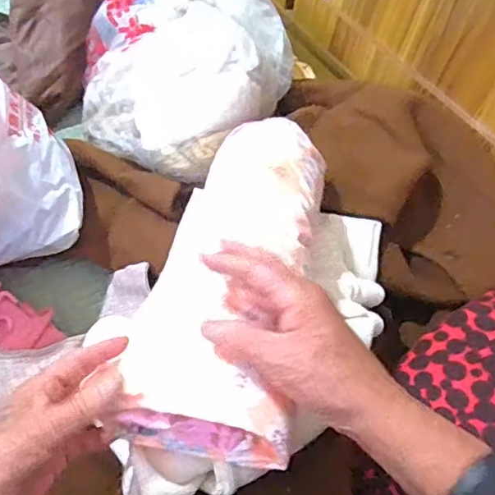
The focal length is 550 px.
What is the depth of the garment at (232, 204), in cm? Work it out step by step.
Opposite edges: (250, 122), (206, 458)
Real size ≈ 27.4 cm
Size in the image = √((250 - 206)² + (458 - 122)²) = 339 px
Distance = focal length · real size / size in the image = 550 · 27.4 / 339 = 44.5 cm
